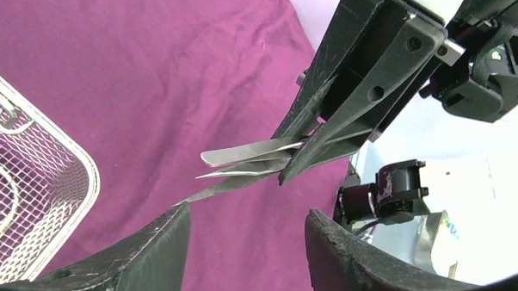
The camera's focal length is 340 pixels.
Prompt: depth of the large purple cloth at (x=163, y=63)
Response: 367 mm

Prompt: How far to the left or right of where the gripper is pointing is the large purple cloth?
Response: 94 mm to the left

